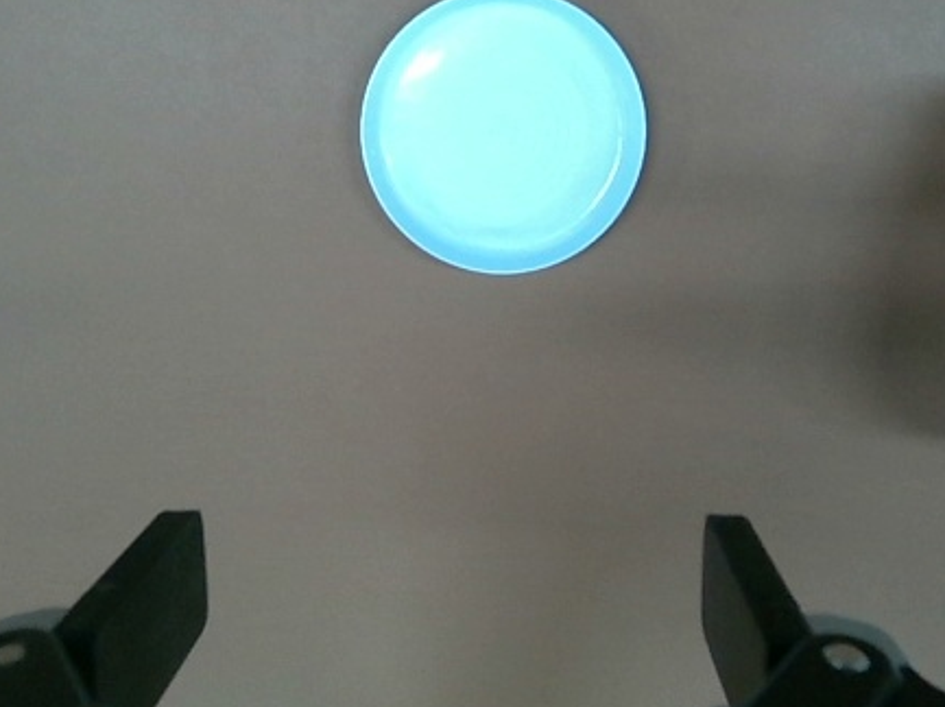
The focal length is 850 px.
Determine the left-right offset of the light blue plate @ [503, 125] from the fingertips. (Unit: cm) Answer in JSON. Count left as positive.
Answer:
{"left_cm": -0.7}
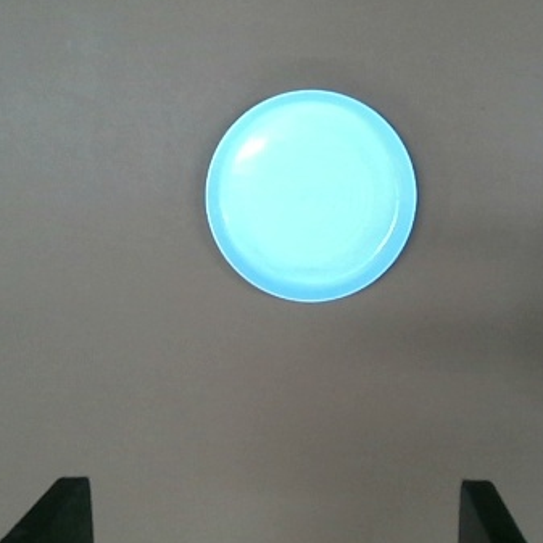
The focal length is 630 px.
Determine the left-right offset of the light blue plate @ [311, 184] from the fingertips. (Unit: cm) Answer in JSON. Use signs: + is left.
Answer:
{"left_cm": -0.7}
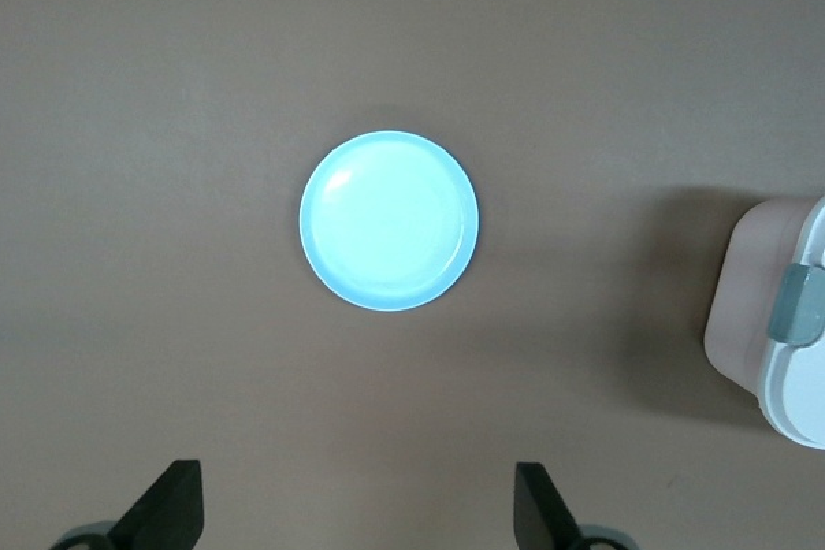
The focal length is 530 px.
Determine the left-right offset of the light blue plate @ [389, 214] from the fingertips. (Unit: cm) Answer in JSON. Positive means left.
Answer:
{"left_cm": -0.7}
